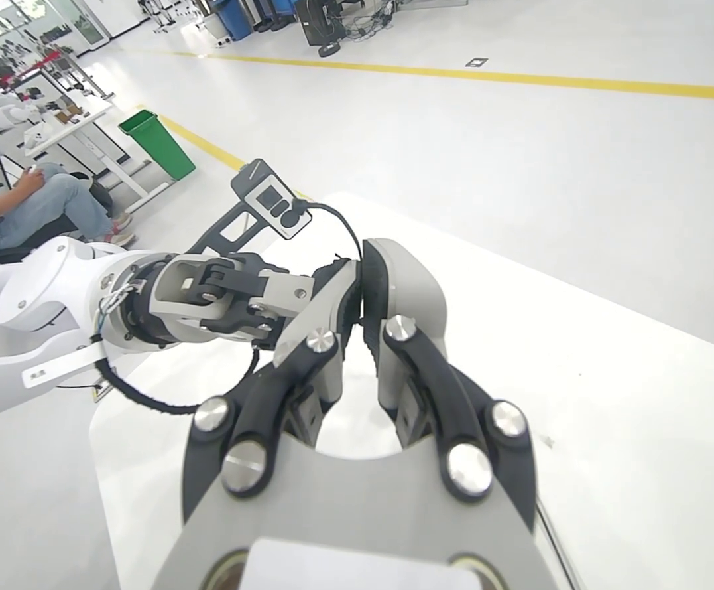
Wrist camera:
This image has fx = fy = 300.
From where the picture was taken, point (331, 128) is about 2.12 meters away.
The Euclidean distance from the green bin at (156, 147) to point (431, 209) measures 2.20 meters.
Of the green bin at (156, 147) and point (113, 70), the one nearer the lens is the green bin at (156, 147).
